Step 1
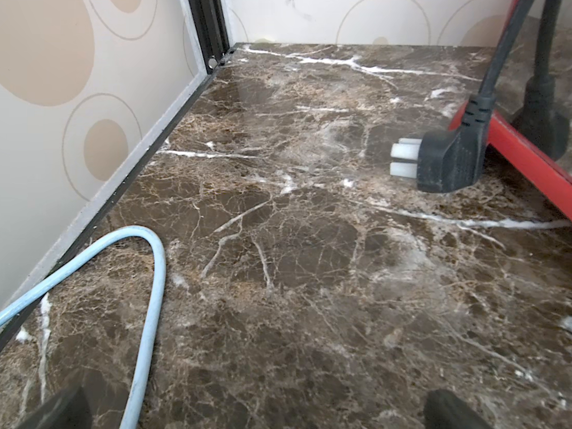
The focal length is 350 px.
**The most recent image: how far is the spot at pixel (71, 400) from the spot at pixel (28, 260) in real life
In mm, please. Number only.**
257

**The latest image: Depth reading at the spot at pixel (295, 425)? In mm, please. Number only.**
162

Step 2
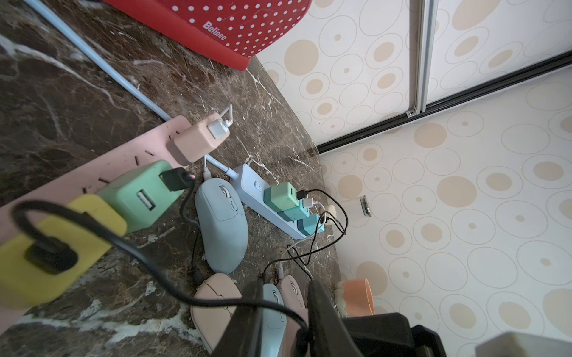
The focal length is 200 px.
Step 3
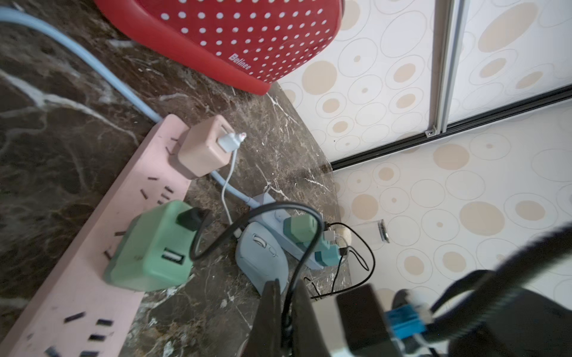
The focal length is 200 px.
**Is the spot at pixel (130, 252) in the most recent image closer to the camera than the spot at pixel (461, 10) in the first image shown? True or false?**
True.

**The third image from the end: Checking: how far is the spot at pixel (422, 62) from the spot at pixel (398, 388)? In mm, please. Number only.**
290

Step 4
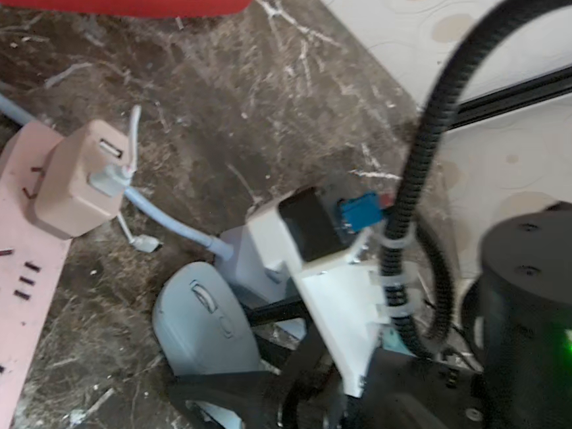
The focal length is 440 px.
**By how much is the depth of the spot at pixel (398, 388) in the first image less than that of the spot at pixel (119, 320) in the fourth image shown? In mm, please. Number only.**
83

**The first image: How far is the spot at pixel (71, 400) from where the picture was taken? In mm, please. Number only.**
83

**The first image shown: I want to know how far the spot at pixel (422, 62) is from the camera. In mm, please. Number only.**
350

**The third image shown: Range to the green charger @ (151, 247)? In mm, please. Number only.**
99

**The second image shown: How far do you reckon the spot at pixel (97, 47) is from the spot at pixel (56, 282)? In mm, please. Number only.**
204

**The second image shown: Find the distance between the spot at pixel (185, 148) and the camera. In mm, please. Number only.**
184

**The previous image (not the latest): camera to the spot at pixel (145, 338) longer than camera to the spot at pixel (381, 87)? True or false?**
False.

